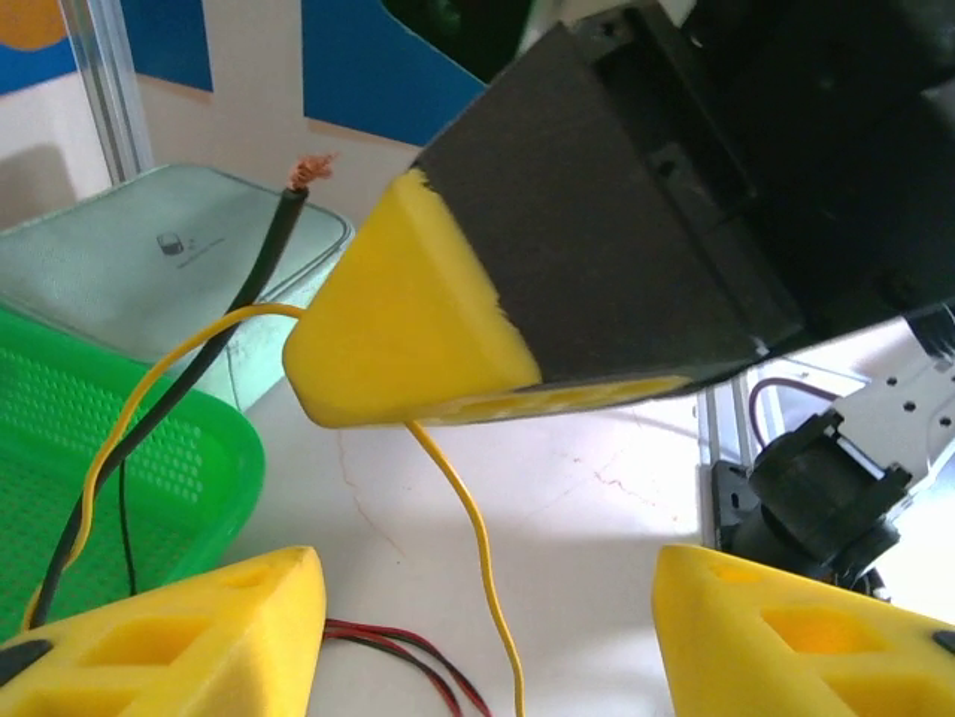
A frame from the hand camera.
fingertip distance (the green basket at column 194, row 474): 357 mm
